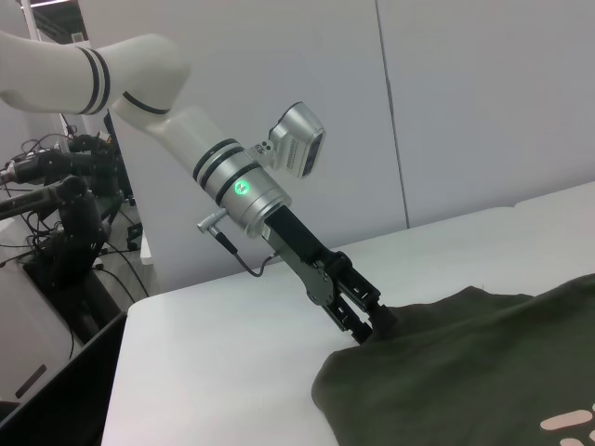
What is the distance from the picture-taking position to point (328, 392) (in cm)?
46.4

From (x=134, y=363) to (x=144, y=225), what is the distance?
0.815ft

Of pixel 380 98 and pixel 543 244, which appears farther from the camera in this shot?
pixel 380 98

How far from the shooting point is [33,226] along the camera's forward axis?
5.365 feet

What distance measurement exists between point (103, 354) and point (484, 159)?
627 mm

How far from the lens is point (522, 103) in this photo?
88.6 centimetres

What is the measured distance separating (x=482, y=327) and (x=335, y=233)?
38.7 cm

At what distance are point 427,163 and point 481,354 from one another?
0.449 m

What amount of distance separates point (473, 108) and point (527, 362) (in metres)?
0.510

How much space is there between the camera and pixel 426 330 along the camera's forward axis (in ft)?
1.785

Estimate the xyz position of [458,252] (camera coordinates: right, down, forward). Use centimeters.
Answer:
(20.4, 3.5, 74.2)

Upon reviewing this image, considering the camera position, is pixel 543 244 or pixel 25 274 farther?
pixel 25 274

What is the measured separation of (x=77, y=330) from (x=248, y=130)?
1089mm

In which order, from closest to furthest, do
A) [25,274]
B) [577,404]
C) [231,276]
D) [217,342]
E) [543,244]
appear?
[577,404] → [217,342] → [543,244] → [231,276] → [25,274]

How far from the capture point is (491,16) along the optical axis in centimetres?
84.3

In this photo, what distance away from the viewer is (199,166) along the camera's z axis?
0.526 metres

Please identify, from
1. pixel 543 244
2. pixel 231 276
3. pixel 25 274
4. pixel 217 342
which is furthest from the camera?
pixel 25 274

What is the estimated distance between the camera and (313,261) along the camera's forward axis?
0.517 m

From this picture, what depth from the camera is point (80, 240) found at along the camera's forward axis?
1.431 meters

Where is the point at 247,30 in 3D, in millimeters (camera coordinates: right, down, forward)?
(-75, -267, 773)

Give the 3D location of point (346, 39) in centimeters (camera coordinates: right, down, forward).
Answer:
(6.1, -26.5, 80.6)

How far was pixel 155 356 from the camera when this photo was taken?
0.620 meters
